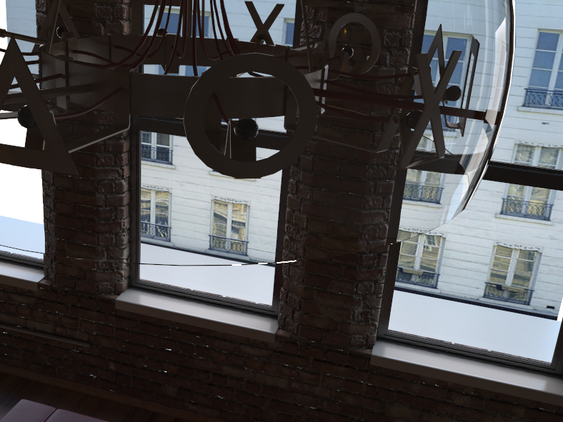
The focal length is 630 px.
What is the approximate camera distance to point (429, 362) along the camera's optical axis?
3.32 metres

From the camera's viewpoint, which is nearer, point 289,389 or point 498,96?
point 498,96

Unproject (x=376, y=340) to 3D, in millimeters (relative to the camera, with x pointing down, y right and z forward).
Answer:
(695, 512, 3472)

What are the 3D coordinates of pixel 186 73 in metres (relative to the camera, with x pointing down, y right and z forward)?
(-0.10, -0.07, 0.45)

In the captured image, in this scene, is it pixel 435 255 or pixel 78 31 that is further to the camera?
pixel 435 255

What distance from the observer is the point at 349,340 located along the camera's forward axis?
337 cm

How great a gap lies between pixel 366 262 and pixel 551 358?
41.9 inches

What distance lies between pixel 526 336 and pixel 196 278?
70.2 inches

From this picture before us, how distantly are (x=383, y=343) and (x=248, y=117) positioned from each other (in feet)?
10.3

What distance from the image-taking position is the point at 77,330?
12.4ft

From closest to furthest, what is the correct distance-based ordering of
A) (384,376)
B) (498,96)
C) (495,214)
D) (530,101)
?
(498,96), (530,101), (495,214), (384,376)

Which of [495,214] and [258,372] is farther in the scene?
[258,372]

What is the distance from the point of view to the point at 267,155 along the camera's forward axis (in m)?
0.48

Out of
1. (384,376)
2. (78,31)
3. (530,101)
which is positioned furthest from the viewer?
(384,376)

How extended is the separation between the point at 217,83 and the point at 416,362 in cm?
307

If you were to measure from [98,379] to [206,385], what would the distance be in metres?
0.71

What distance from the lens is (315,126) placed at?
1.60 feet

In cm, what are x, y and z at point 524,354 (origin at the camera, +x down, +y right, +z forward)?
(73, 124, 333)

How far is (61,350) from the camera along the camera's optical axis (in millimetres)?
3866

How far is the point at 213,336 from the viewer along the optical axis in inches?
140

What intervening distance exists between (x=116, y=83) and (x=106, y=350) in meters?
3.57

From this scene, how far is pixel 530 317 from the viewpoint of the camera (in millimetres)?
3251

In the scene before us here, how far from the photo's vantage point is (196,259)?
0.52m
